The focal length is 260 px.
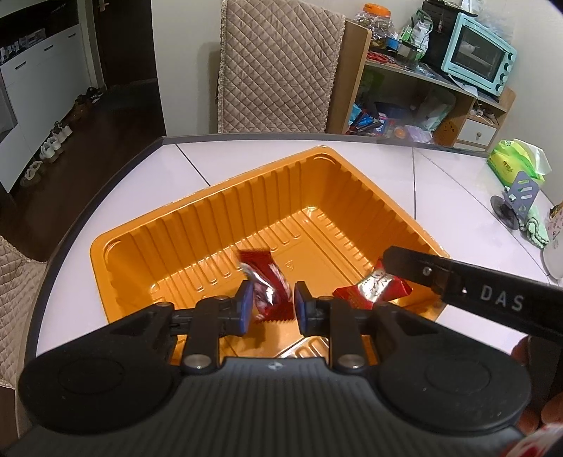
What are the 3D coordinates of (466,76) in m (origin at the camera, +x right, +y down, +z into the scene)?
(0.841, -0.640, 0.782)

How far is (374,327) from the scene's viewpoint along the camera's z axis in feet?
0.281

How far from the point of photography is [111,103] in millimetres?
1960

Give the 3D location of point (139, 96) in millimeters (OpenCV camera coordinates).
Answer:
(-1274, -1175, 2019)

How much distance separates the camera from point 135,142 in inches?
61.15

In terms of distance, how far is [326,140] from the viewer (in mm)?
429

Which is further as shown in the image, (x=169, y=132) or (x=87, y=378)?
(x=169, y=132)

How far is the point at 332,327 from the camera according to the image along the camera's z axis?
8.0 centimetres

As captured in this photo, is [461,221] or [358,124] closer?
[461,221]

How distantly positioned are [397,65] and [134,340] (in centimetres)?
100.0

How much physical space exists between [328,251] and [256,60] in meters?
0.804

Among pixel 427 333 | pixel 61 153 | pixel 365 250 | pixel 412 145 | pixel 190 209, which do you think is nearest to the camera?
pixel 427 333

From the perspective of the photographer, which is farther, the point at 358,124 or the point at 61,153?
the point at 61,153

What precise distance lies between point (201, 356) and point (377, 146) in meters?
0.466

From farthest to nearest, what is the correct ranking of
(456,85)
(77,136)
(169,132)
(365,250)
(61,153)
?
(77,136) > (61,153) > (169,132) > (456,85) > (365,250)

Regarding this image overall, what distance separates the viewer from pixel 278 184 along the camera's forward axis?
0.272 meters

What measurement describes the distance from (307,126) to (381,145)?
62.8 cm

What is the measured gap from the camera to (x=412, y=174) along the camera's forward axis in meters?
0.401

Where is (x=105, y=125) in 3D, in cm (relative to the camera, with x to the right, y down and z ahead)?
(-138.9, -79.4, 171.9)

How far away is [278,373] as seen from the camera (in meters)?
0.056

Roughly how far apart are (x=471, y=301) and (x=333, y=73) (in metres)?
0.976

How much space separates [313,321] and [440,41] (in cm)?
120.8

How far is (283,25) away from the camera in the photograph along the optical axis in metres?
0.717
